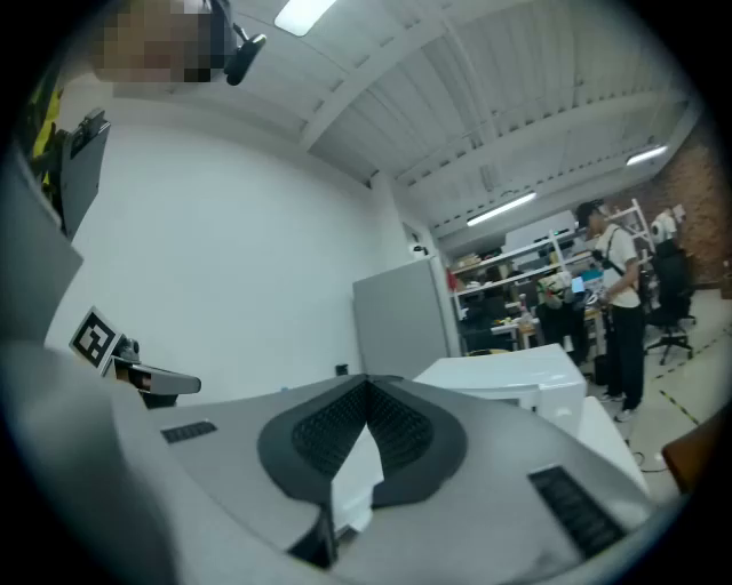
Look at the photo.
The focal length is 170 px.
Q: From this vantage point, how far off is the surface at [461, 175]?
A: 1.90 metres
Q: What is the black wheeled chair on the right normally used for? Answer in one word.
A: Sitting
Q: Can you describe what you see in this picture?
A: You see a gripper in the foreground of a white-walled workshop or lab, with a person standing near cluttered shelves and desks on the right.
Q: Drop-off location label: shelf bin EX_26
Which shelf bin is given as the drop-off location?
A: The drop-off location is shelf bin EX_26.
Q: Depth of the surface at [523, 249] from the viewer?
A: 2.42 metres
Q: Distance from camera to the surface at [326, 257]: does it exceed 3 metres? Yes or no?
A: No
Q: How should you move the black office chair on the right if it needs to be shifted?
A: Roll it gently on its wheels.
